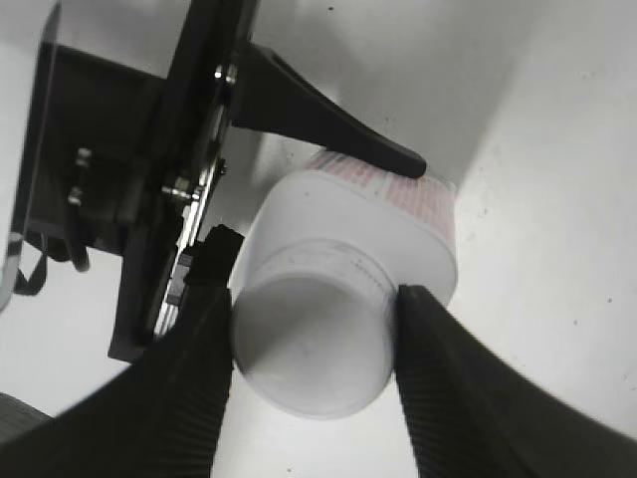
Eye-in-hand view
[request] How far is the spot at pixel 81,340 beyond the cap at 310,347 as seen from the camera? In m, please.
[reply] 0.191 metres
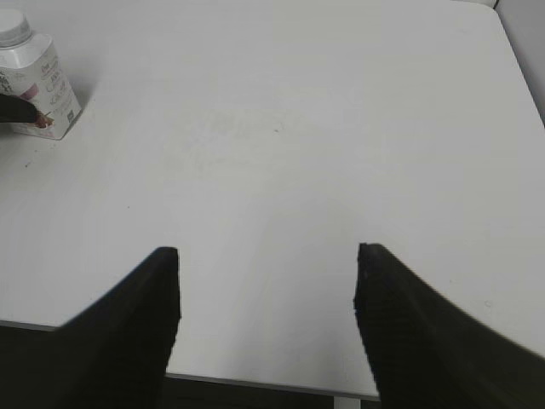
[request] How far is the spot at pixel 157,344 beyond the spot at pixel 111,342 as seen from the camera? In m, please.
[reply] 0.025 metres
